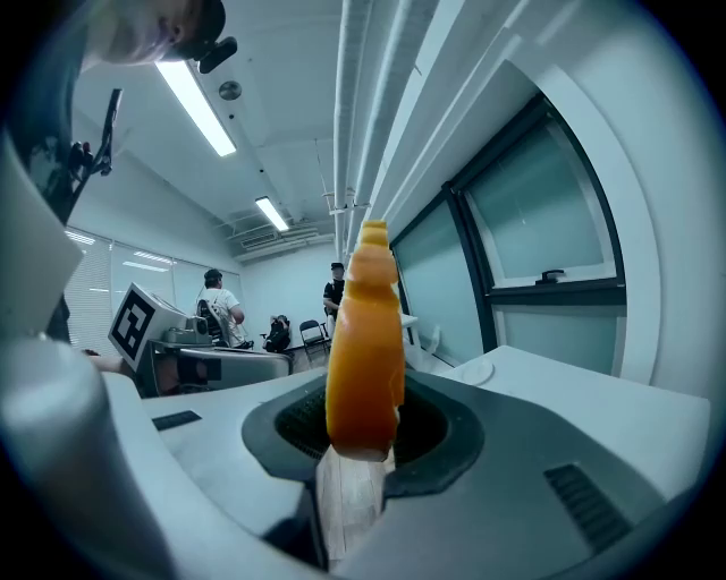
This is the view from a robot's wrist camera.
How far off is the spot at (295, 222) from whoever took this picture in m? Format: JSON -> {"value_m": 3.71}
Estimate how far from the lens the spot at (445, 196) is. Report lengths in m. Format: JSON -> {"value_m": 1.22}
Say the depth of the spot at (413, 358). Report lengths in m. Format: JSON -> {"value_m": 2.15}
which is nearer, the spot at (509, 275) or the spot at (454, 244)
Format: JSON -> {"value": "spot at (509, 275)"}
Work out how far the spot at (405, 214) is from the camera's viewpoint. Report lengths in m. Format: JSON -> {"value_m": 1.60}
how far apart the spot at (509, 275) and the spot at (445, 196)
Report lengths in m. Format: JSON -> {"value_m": 0.79}
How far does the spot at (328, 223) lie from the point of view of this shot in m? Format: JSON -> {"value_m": 4.09}
